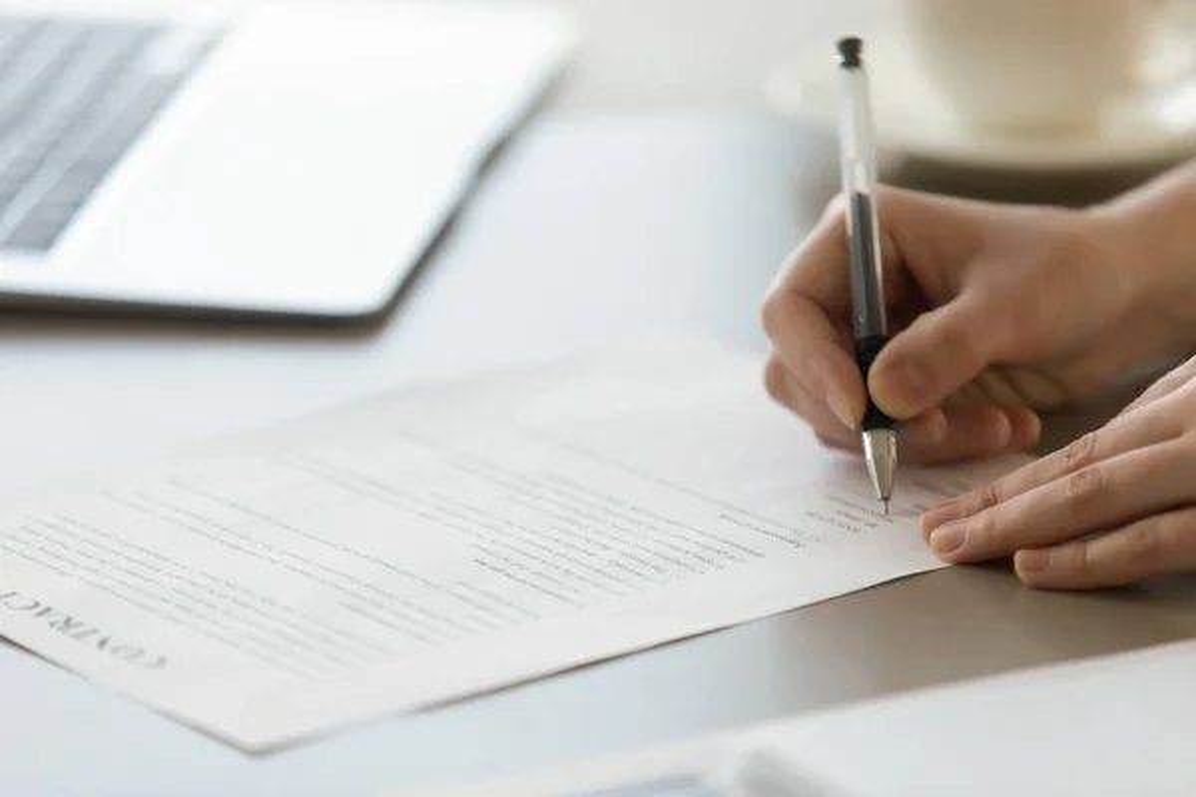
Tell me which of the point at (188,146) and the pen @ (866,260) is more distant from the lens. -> the point at (188,146)
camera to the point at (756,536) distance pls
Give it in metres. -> ~0.771 m
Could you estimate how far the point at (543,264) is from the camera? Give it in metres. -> ~0.973 m
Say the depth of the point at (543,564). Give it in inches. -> ~29.8 in
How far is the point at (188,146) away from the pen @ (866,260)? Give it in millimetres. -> ~332 mm
